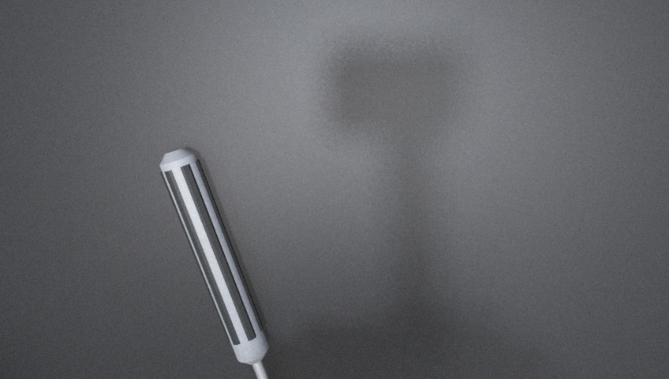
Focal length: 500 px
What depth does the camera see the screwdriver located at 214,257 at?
16 cm
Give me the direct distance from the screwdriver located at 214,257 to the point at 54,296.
7 cm
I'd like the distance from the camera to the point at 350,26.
15 cm
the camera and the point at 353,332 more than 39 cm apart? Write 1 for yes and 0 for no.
0
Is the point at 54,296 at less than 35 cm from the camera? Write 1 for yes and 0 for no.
1
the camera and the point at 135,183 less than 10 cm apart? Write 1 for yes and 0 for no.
0
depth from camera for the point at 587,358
18 cm
